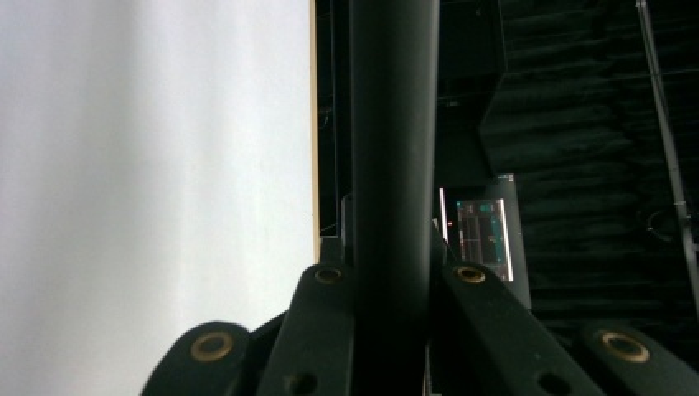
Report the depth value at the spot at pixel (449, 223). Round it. approx. 1.66 meters
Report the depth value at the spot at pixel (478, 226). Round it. approx. 1.66 meters
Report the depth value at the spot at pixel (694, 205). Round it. approx. 2.12 meters
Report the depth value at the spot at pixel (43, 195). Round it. approx. 0.13 meters
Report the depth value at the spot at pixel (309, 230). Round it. approx. 0.42 meters
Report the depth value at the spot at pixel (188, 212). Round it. approx. 0.21 meters
